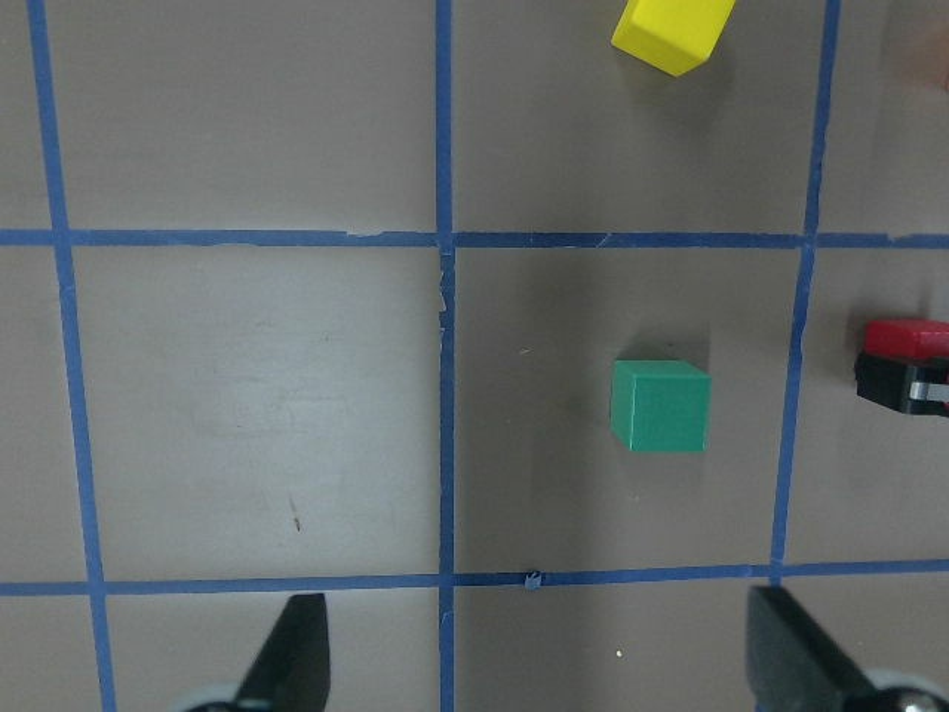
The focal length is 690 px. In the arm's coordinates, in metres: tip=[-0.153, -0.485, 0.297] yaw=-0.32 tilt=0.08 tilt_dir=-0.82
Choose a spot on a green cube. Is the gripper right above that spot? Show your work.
Green cube: at (660, 396)
Spot straight below the gripper: (469, 377)
Error right in the image ≈ 0.114 m
Error up in the image ≈ -0.007 m
Image right, in the arm's axes = (cos(yaw), sin(yaw)) = (cos(-0.32), sin(-0.32)) = (0.949, -0.315)
Image up, in the arm's axes = (-sin(yaw), cos(yaw)) = (0.315, 0.949)
Move = error right × image right + error up × image up = 0.114 × (0.949, -0.315) + (-0.007) × (0.315, 0.949) = (0.106, -0.043) m
Goal = tip + move = (-0.153, -0.485) + (0.106, -0.043) = (-0.047, -0.528) m
Distance to move = √(0.106² + (-0.043)²) = 0.114 m
Lined up (within 0.02 m)? 0.114 ≥ 0.02, so no
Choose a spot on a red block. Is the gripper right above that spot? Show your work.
Red block: at (917, 340)
Spot straight below the gripper: (469, 377)
Error right in the image ≈ 0.275 m
Error up in the image ≈ 0.022 m
Image right, in the arm's axes = (cos(yaw), sin(yaw)) = (cos(-0.32), sin(-0.32)) = (0.949, -0.315)
Image up, in the arm's axes = (-sin(yaw), cos(yaw)) = (0.315, 0.949)
Move = error right × image right + error up × image up = 0.275 × (0.949, -0.315) + 0.022 × (0.315, 0.949) = (0.268, -0.066) m
Goal = tip + move = (-0.153, -0.485) + (0.268, -0.066) = (0.115, -0.551) m
Distance to move = √(0.268² + (-0.066)²) = 0.276 m
Lined up (within 0.02 m)? 0.276 ≥ 0.02, so no
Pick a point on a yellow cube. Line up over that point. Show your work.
Yellow cube: at (673, 36)
Spot straight below the gripper: (469, 377)
Error right in the image ≈ 0.116 m
Error up in the image ≈ 0.197 m
Image right, in the arm's axes = (cos(yaw), sin(yaw)) = (cos(-0.32), sin(-0.32)) = (0.949, -0.315)
Image up, in the arm's axes = (-sin(yaw), cos(yaw)) = (0.315, 0.949)
Move = error right × image right + error up × image up = 0.116 × (0.949, -0.315) + 0.197 × (0.315, 0.949) = (0.172, 0.150) m
Goal = tip + move = (-0.153, -0.485) + (0.172, 0.150) = (0.019, -0.335) m
Distance to move = √(0.172² + 0.150²) = 0.228 m
Already lined up (within 0.02 m)? 0.228 ≥ 0.02, so no
